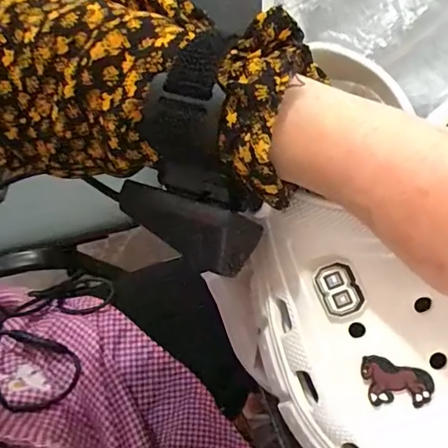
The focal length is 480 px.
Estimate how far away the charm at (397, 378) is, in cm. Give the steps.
Edge pixels: (363, 379), (432, 379)
Physical size ≈ 3.0 cm
Size in pixels = 432 - 363 = 69 px
Depth = focal length · physical size / size in pixels = 480 · 3.0 / 69 = 20.9 cm
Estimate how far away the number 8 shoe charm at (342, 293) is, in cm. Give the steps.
Edge pixels: (329, 264), (350, 315)
Physical size ≈ 2.4 cm
Size in pixels = √((350 - 329)² + (315 - 264)²) = 55 px
Depth = focal length · physical size / size in pixels = 480 · 2.4 / 55 = 20.9 cm
